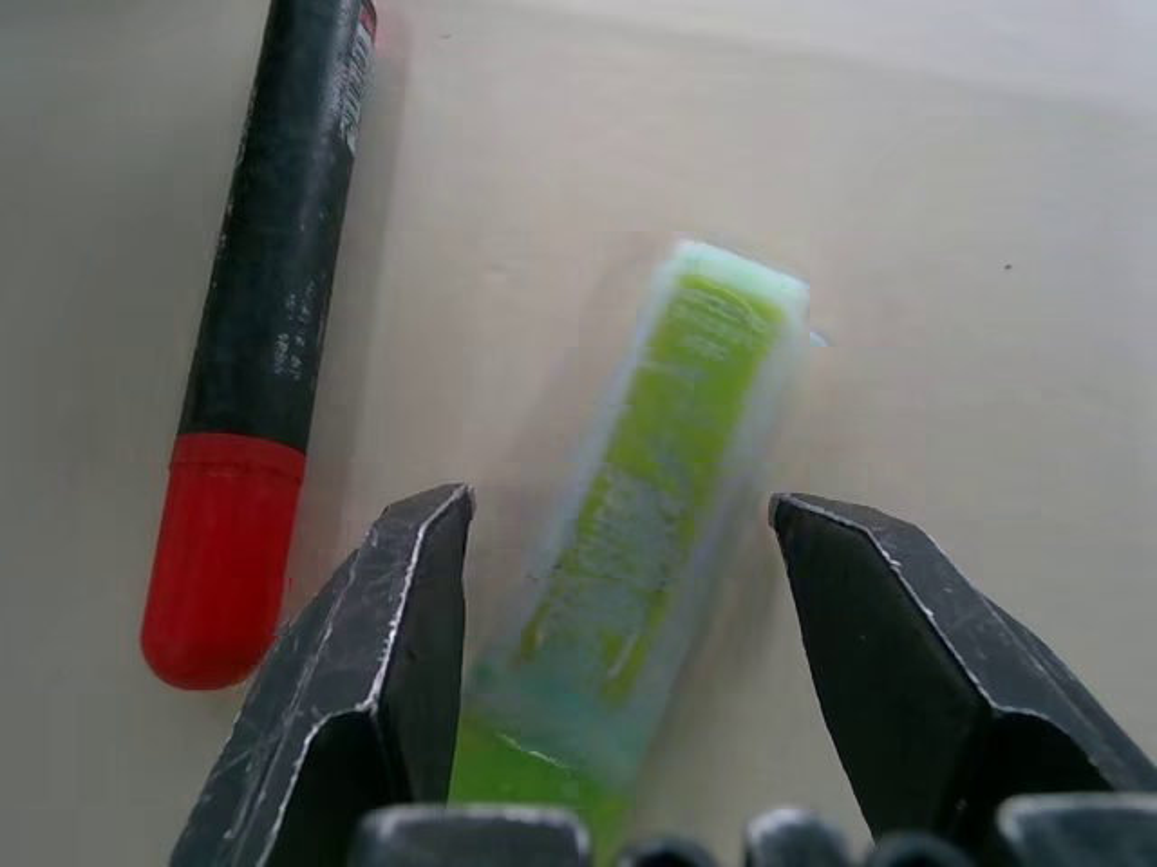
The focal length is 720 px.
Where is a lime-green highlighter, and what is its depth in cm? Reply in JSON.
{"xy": [568, 690], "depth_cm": 9.3}
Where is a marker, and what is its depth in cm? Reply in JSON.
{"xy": [243, 434], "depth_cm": 10.0}
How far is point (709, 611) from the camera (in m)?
0.10
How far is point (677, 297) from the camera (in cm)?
10.9
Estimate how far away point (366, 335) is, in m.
0.12
